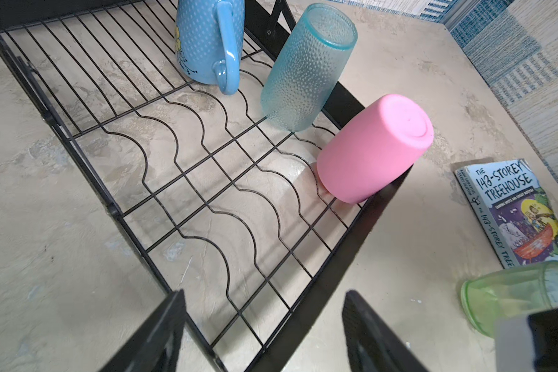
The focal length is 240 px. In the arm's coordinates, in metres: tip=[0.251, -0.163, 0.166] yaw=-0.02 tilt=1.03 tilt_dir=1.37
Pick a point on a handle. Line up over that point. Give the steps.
Handle: at (225, 68)
Going straight down, the gripper lands at: (218, 312)
Offset right in the image ≈ -0.022 m, after correcting for the viewing angle (in raw pixels, the point is right of the landing spot)
Offset up in the image ≈ 0.219 m
Image right, in the arm's axes = (cos(yaw), sin(yaw)) = (cos(-0.02), sin(-0.02)) = (1.000, -0.020)
Image up, in the arm's axes = (-sin(yaw), cos(yaw)) = (0.020, 1.000)
Move = offset right * image right + offset up * image up = -0.022 * (1.000, -0.020) + 0.219 * (0.020, 1.000) = (-0.018, 0.219) m
Goal = tip + move = (0.251, -0.163) + (-0.018, 0.219) = (0.233, 0.056) m
Length of the move = sqrt((-0.018)^2 + 0.219^2) = 0.220 m
Lined up before the move (within 0.02 m)? 0.220 >= 0.02, so no
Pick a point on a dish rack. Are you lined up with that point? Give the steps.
Dish rack: at (221, 206)
Going straight down, the gripper lands at: (218, 312)
Offset right in the image ≈ -0.008 m
Offset up in the image ≈ 0.091 m
Image right, in the arm's axes = (cos(yaw), sin(yaw)) = (cos(-0.02), sin(-0.02)) = (1.000, -0.020)
Image up, in the arm's axes = (-sin(yaw), cos(yaw)) = (0.020, 1.000)
Move = offset right * image right + offset up * image up = -0.008 * (1.000, -0.020) + 0.091 * (0.020, 1.000) = (-0.006, 0.091) m
Goal = tip + move = (0.251, -0.163) + (-0.006, 0.091) = (0.245, -0.072) m
Length of the move = sqrt((-0.006)^2 + 0.091^2) = 0.091 m
Lined up (within 0.02 m)? 0.091 >= 0.02, so no
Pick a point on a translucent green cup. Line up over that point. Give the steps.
Translucent green cup: at (534, 288)
Going straight down, the gripper lands at: (218, 312)
Offset right in the image ≈ 0.299 m
Offset up in the image ≈ 0.020 m
Image right, in the arm's axes = (cos(yaw), sin(yaw)) = (cos(-0.02), sin(-0.02)) = (1.000, -0.020)
Image up, in the arm's axes = (-sin(yaw), cos(yaw)) = (0.020, 1.000)
Move = offset right * image right + offset up * image up = 0.299 * (1.000, -0.020) + 0.020 * (0.020, 1.000) = (0.299, 0.014) m
Goal = tip + move = (0.251, -0.163) + (0.299, 0.014) = (0.550, -0.149) m
Length of the move = sqrt(0.299^2 + 0.014^2) = 0.299 m
Lined up before the move (within 0.02 m)? 0.299 >= 0.02, so no
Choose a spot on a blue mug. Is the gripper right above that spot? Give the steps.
Blue mug: at (209, 30)
Going straight down, the gripper lands at: (218, 312)
Offset right in the image ≈ -0.045 m
Offset up in the image ≈ 0.235 m
Image right, in the arm's axes = (cos(yaw), sin(yaw)) = (cos(-0.02), sin(-0.02)) = (1.000, -0.020)
Image up, in the arm's axes = (-sin(yaw), cos(yaw)) = (0.020, 1.000)
Move = offset right * image right + offset up * image up = -0.045 * (1.000, -0.020) + 0.235 * (0.020, 1.000) = (-0.040, 0.236) m
Goal = tip + move = (0.251, -0.163) + (-0.040, 0.236) = (0.211, 0.073) m
Length of the move = sqrt((-0.040)^2 + 0.236^2) = 0.239 m
Lined up (within 0.02 m)? 0.239 >= 0.02, so no
